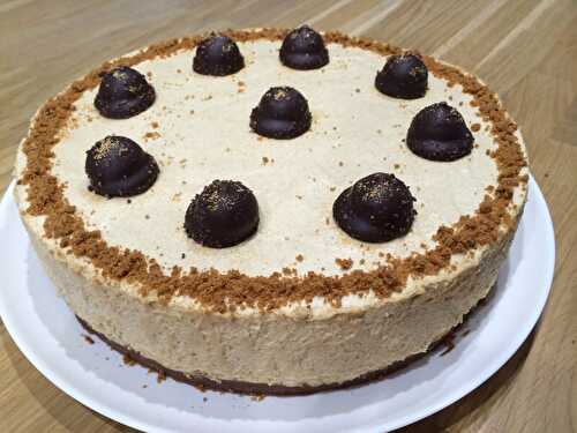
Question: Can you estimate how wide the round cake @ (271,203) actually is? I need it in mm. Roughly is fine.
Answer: 228 mm

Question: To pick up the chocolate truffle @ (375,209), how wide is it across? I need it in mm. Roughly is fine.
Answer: 34 mm

